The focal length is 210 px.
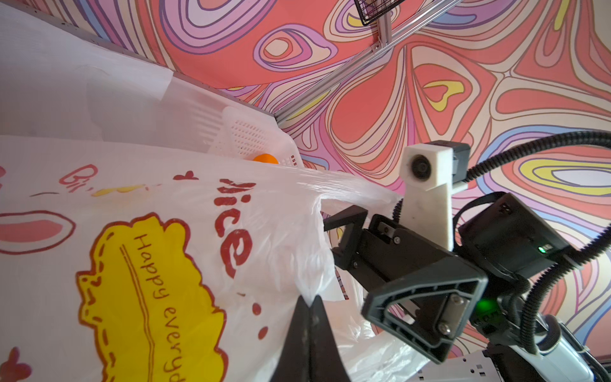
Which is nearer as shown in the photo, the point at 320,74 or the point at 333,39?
the point at 333,39

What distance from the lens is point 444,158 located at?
16.4 cm

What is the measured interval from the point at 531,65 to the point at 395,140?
0.376 metres

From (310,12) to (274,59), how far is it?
144 millimetres

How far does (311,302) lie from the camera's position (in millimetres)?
87

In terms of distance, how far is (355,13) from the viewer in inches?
22.40

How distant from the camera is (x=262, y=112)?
0.780m

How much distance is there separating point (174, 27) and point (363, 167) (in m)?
0.616

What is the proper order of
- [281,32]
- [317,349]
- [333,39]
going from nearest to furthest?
[317,349] → [281,32] → [333,39]

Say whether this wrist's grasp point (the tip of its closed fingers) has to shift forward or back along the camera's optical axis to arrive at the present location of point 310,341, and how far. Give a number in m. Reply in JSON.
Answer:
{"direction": "back", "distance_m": 0.027}

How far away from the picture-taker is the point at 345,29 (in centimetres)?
60.8

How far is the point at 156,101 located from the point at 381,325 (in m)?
0.473

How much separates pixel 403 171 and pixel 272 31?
0.491 m

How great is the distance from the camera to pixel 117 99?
0.332 metres

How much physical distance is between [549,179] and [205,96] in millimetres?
909

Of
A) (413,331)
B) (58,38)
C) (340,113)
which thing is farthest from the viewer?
(340,113)

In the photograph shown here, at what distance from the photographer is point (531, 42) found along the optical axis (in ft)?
1.876

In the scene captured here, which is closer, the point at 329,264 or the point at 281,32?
the point at 329,264

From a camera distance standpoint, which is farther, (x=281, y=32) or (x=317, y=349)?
(x=281, y=32)

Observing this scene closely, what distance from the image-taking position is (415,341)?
14.2 cm

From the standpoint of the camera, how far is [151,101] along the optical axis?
0.383 metres

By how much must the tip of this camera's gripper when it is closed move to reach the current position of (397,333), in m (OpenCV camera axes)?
(0.057, 0.035, 0.040)

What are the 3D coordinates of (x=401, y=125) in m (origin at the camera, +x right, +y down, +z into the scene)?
(0.312, -0.192, 0.705)

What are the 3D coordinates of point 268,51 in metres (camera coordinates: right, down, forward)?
(-0.102, -0.335, 0.562)

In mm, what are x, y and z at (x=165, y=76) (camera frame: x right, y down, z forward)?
(-258, -190, 388)

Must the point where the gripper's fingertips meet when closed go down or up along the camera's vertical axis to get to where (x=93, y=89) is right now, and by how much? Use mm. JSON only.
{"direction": "up", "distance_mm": 181}

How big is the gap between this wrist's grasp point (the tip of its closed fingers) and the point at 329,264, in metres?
0.021
